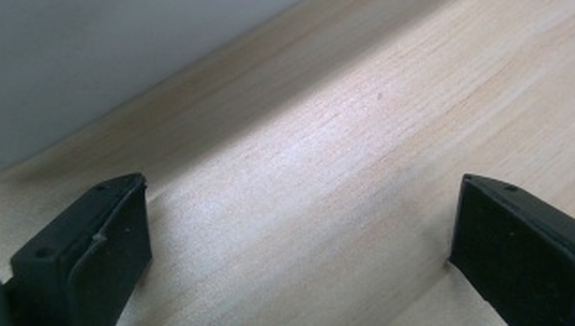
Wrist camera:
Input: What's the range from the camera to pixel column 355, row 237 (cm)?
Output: 10 centimetres
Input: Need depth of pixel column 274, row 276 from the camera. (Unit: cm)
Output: 10 centimetres
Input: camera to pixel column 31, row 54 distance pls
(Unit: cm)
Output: 7 centimetres
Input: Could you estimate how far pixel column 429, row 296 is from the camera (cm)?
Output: 10 centimetres
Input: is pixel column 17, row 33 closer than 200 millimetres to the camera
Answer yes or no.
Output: yes
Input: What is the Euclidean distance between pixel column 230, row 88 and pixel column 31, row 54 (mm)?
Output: 54 millimetres
